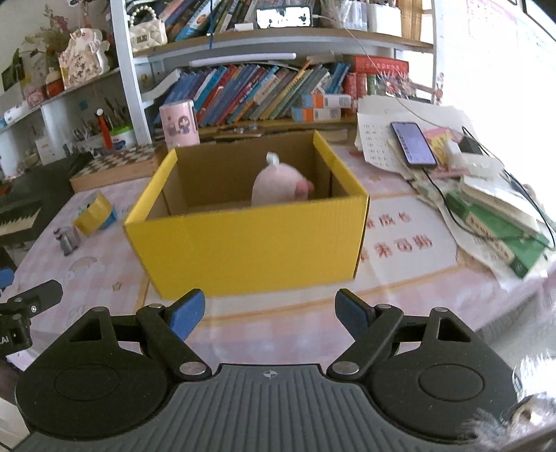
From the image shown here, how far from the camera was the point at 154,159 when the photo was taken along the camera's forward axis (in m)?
0.598

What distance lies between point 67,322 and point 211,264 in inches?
9.58

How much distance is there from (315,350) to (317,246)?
0.107m

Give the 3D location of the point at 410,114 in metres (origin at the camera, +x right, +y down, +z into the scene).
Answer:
(0.371, -0.303, 0.556)

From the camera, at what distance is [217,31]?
58.7 centimetres

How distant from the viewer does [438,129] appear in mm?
515

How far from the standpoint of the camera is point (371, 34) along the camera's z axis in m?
0.539

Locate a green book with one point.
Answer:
(500,232)

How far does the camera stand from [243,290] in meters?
0.294

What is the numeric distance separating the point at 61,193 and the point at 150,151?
29.5 cm

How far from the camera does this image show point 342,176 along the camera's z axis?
0.288 meters

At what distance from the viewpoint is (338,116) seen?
2.377 ft

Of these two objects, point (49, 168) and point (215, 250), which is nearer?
point (215, 250)

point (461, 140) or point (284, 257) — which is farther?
point (461, 140)

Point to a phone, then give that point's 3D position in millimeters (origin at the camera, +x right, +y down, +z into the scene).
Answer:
(413, 142), at (335, -204, 506)

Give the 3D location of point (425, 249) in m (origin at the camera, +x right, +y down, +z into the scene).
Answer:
(0.229, 0.027, 0.329)

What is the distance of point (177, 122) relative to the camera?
54.6cm

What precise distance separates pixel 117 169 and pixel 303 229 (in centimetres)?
56.1

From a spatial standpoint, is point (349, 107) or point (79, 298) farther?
point (349, 107)
